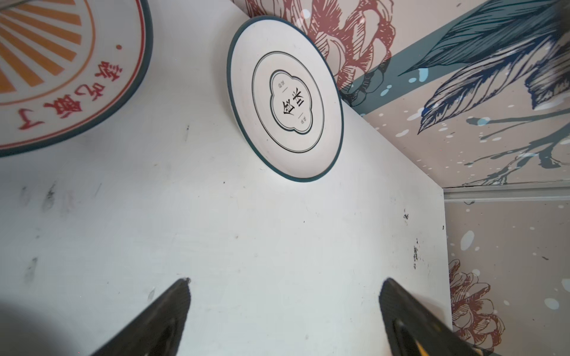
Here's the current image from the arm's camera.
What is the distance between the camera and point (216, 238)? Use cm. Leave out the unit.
17.5
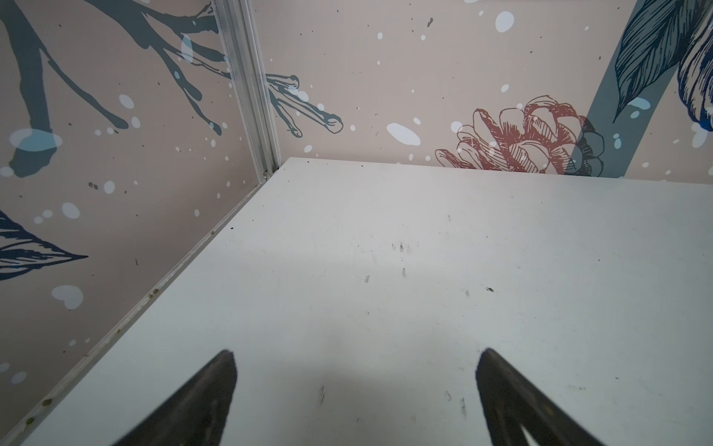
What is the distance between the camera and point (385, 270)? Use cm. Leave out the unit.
26.8
